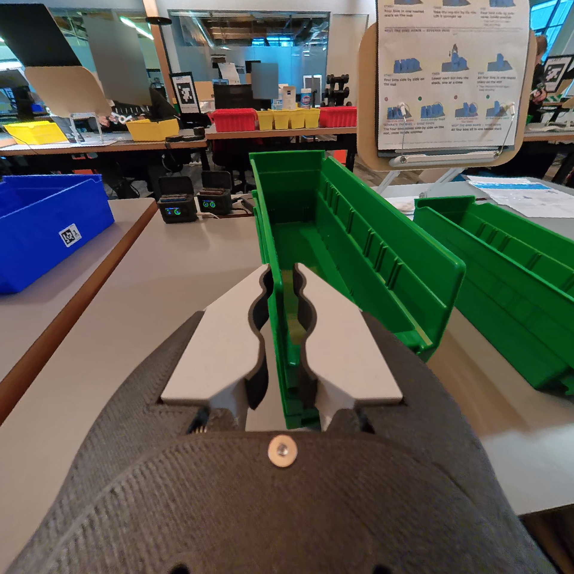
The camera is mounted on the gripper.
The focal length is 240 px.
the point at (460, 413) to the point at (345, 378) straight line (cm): 3
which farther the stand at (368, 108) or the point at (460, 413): stand at (368, 108)
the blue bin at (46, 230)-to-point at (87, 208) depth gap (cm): 8
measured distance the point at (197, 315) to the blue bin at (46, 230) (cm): 49
